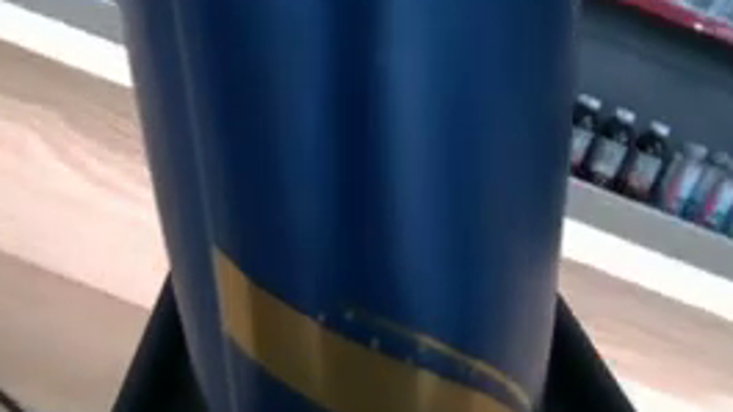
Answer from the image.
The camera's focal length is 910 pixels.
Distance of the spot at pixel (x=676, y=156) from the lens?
173.4 cm
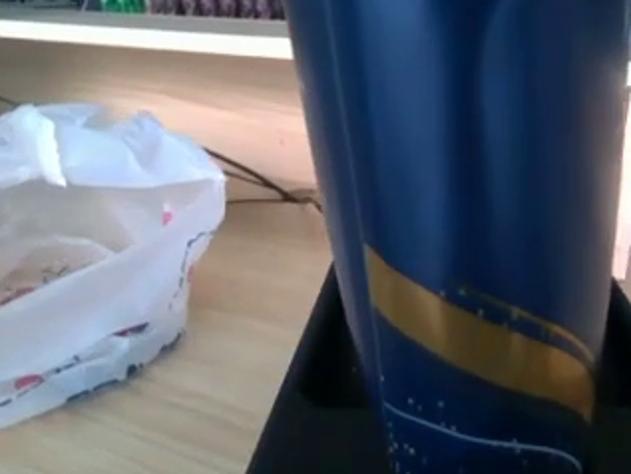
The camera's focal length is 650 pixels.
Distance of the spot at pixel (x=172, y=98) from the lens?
75.7 cm
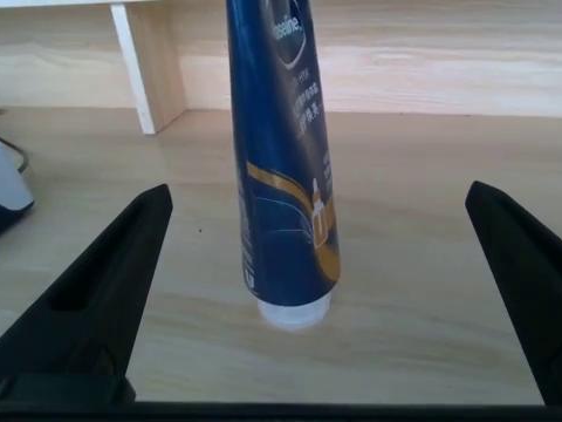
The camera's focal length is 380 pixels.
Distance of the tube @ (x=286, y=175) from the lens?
15.3 cm
